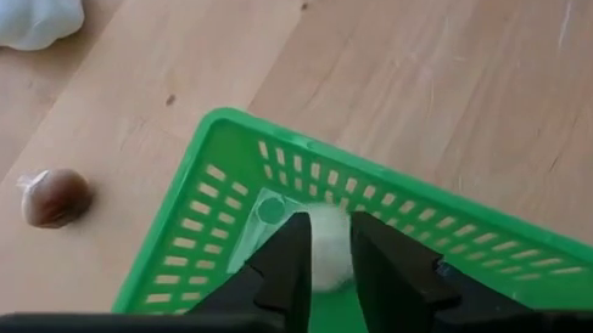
Give me the range from the camera to point (269, 141).
A: 66.1 centimetres B: 144.5 centimetres C: 30.2 centimetres D: 13.8 centimetres
D
Give me the range from the camera to point (134, 122).
A: 11.0 centimetres B: 19.9 centimetres C: 6.0 centimetres
B
Give me the range from the camera to point (132, 274).
A: 12.6 centimetres B: 3.0 centimetres C: 6.2 centimetres D: 1.5 centimetres
A
